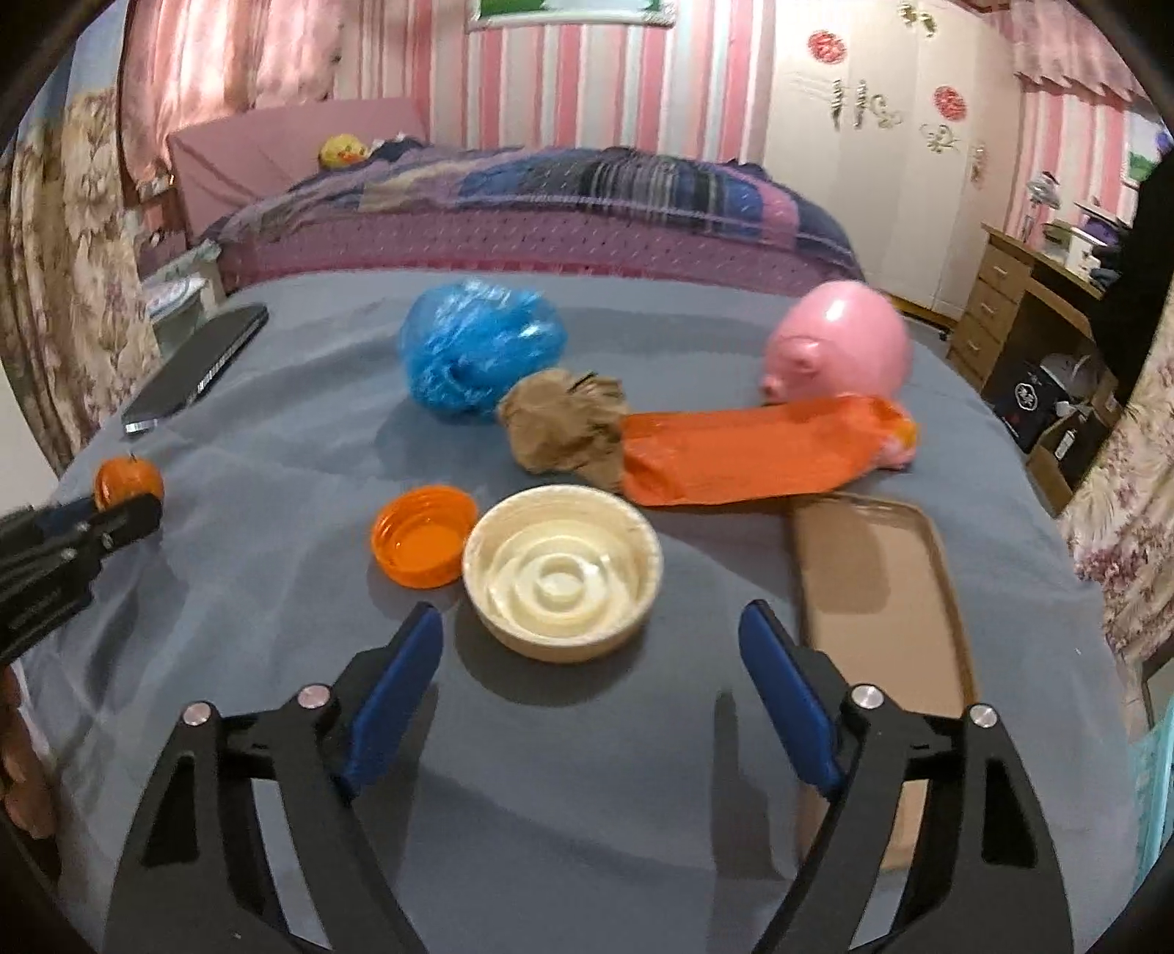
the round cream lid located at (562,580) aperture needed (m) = 0.06
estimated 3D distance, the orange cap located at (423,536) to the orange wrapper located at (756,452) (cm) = 13
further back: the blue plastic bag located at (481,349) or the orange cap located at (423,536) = blue plastic bag
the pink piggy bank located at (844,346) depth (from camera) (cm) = 18
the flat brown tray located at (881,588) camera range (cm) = 14
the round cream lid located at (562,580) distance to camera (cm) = 14
